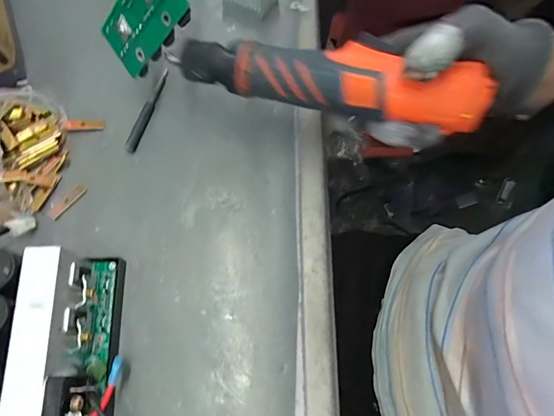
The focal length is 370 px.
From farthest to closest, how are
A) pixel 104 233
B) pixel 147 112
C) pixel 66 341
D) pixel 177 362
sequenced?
pixel 147 112
pixel 104 233
pixel 177 362
pixel 66 341

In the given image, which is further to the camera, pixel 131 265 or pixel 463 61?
pixel 131 265

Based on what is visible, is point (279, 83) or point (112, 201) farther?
point (112, 201)

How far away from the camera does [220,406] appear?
0.26 meters

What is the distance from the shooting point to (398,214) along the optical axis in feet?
3.65

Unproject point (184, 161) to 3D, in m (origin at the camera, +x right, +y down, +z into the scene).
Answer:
(-0.084, -0.041, 0.327)

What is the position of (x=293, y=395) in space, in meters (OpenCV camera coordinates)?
(0.012, 0.141, 0.264)

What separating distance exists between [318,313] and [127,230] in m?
0.17

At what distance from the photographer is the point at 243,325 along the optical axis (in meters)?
0.28

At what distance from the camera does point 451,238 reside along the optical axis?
0.44 m

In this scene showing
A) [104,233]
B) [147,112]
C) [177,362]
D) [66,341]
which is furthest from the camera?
[147,112]

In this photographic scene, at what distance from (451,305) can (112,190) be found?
321mm

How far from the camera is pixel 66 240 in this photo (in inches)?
11.78

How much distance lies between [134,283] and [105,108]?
174mm

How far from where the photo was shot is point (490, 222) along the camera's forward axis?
3.758 feet

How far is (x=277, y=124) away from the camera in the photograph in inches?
13.84

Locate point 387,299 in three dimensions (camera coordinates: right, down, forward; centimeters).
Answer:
(12.2, 10.4, 41.5)

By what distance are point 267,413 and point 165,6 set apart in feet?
1.01

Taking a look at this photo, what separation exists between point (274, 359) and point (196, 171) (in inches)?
6.79

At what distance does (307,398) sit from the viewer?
26.5cm

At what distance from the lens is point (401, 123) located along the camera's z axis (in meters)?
0.28

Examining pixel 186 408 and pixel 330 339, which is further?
pixel 330 339

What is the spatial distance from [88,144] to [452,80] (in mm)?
301
